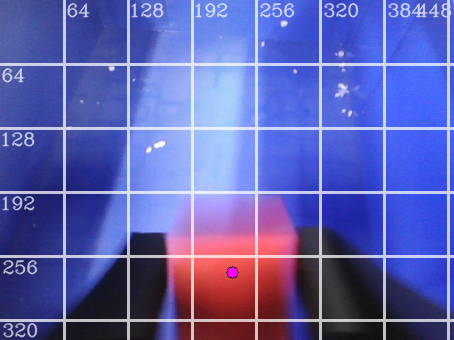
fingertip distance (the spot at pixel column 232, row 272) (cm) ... 2.6
